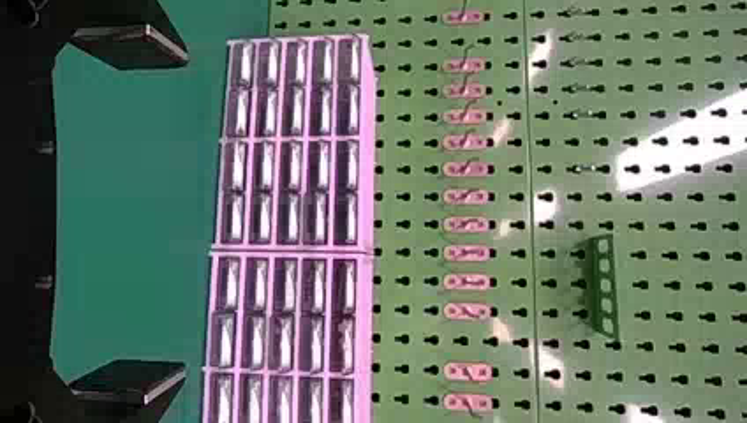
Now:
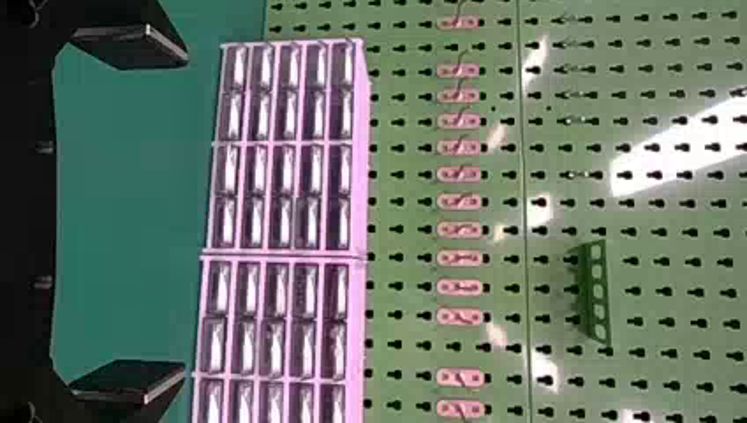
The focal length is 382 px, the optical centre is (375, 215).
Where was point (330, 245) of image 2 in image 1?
[338, 240]
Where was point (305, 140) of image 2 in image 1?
[312, 136]
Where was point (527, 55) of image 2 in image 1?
[534, 49]
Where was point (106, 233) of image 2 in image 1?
[118, 229]
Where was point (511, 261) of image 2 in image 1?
[518, 256]
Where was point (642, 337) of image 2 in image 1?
[649, 331]
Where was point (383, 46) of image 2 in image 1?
[388, 41]
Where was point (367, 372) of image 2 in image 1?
[374, 367]
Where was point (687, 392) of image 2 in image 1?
[696, 386]
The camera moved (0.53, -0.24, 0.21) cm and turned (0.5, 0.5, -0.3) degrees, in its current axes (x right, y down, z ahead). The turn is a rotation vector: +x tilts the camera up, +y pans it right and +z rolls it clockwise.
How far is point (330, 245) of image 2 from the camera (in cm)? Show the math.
Same point in image 1: (338, 240)
Lens distortion: small
With the camera's turn undone = (338, 240) rotated by (-0.5, -0.5, 0.3) degrees = (334, 243)
Disparity in x = 334 − 330 = 4 px, too small to triangulate
Estimated depth ≈ 53.4 cm
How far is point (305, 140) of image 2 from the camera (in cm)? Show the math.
Same point in image 1: (312, 136)
Lens distortion: small
With the camera's turn undone = (312, 136) rotated by (-0.5, -0.5, 0.3) degrees = (309, 139)
Disparity in x = 309 − 305 = 4 px, too small to triangulate
Estimated depth ≈ 55.9 cm
